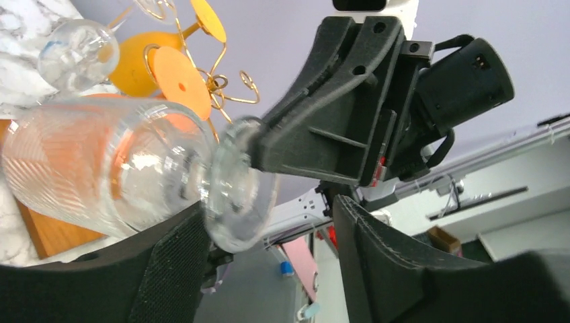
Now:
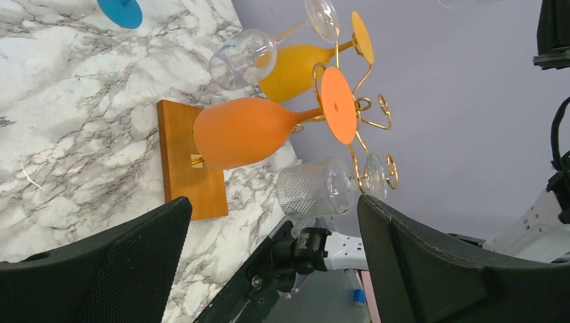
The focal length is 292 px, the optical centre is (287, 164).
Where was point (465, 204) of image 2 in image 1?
hidden
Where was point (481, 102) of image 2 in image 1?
hidden
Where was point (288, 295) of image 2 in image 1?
[213, 290]
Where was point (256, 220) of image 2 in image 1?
hidden
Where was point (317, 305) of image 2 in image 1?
[246, 290]
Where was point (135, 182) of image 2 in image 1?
out of view
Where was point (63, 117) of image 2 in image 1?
out of view
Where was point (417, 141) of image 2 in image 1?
hidden
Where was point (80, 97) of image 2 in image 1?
out of view
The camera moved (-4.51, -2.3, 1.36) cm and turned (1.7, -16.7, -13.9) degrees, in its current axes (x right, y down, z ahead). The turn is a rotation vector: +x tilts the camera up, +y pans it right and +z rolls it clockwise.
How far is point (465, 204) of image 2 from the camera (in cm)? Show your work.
Match in image 1: hidden, so can't triangulate
Depth: about 73.6 cm
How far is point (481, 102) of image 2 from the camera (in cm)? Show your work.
Match in image 1: hidden, so can't triangulate
Depth: about 63.3 cm
